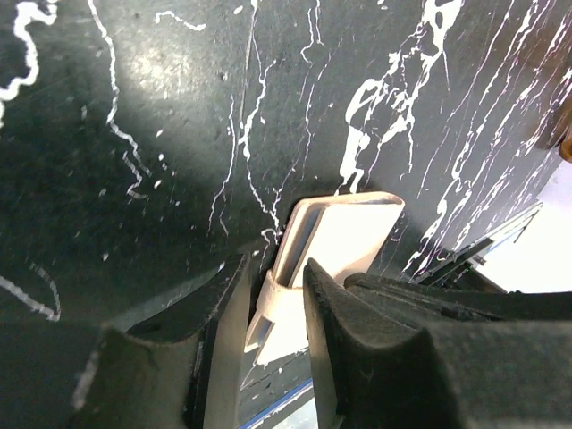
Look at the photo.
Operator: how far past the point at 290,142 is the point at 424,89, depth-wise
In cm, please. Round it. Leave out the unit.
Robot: 4
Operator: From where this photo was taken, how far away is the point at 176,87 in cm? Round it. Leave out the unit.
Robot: 10
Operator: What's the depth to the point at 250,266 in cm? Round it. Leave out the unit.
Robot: 17
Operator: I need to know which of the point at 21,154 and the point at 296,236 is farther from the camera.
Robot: point at 296,236
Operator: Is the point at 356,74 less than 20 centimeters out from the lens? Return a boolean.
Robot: True
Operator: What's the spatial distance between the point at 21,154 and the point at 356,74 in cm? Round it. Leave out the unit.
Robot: 11
